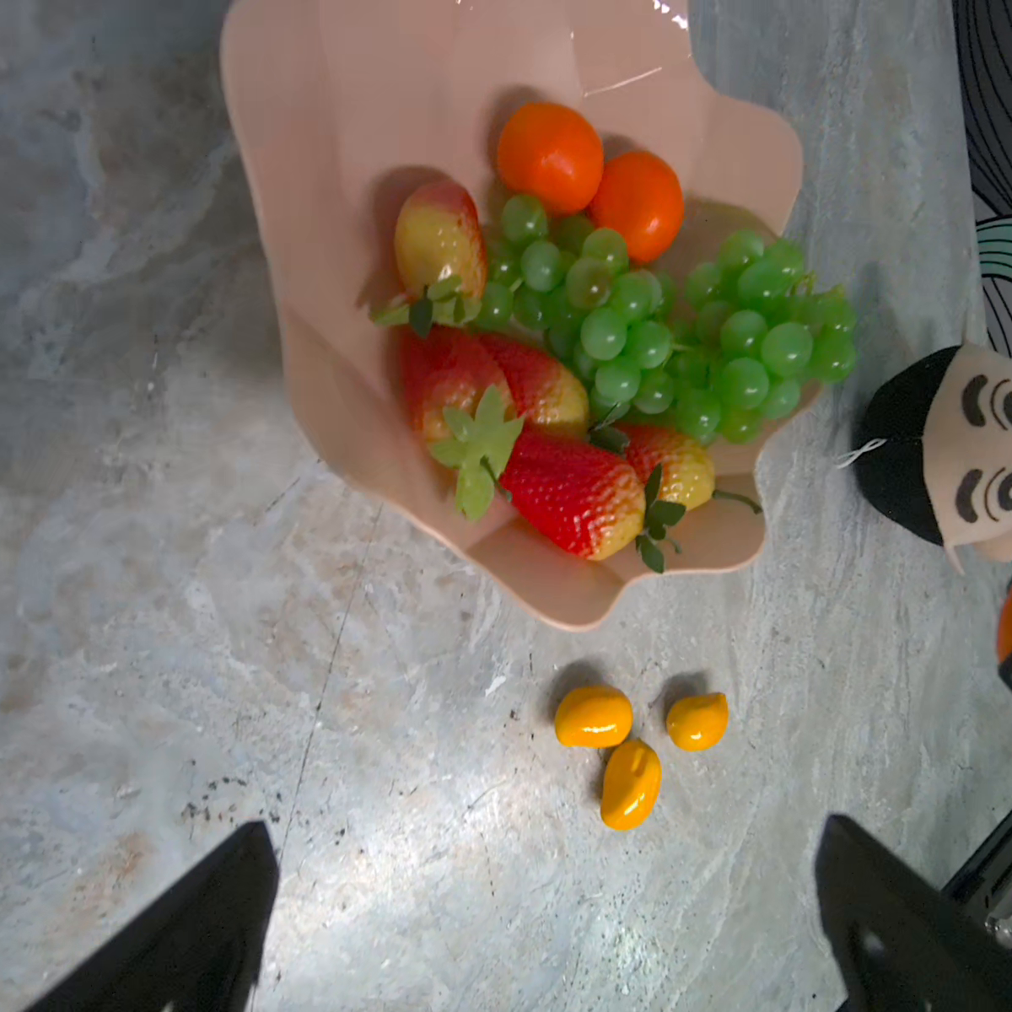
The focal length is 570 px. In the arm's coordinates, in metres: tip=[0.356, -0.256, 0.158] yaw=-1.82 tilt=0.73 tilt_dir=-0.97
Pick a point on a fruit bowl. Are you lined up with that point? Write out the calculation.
Fruit bowl: at (372, 93)
Spot straight below the gripper: (354, 675)
Offset right in the image ≈ -0.006 m, after correcting for the viewing angle (in raw pixels, the point is right of the landing spot)
Offset up in the image ≈ 0.194 m
Image right, in the arm's axes = (cos(yaw), sin(yaw)) = (cos(-1.82), sin(-1.82)) = (-0.247, -0.969)
Image up, in the arm's axes = (-sin(yaw), cos(yaw)) = (0.969, -0.247)
Move = offset right * image right + offset up * image up = -0.006 * (-0.247, -0.969) + 0.194 * (0.969, -0.247) = (0.189, -0.042) m
New position = tip + move = (0.356, -0.256) + (0.189, -0.042) = (0.545, -0.298) m
Distance to move = sqrt(0.189^2 + (-0.042)^2) = 0.194 m
Lined up (within 0.02 m)? 0.194 >= 0.02, so no
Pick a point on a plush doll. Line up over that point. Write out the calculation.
Plush doll: at (957, 440)
Spot straight below the gripper: (354, 675)
Offset right in the image ≈ 0.326 m
Offset up in the image ≈ 0.107 m
Image right, in the arm's axes = (cos(yaw), sin(yaw)) = (cos(-1.82), sin(-1.82)) = (-0.247, -0.969)
Image up, in the arm's axes = (-sin(yaw), cos(yaw)) = (0.969, -0.247)
Move = offset right * image right + offset up * image up = 0.326 * (-0.247, -0.969) + 0.107 * (0.969, -0.247) = (0.023, -0.342) m
New position = tip + move = (0.356, -0.256) + (0.023, -0.342) = (0.379, -0.598) m
Distance to move = sqrt(0.023^2 + (-0.342)^2) = 0.343 m
Lined up before moving (within 0.02 m)? 0.343 >= 0.02, so no
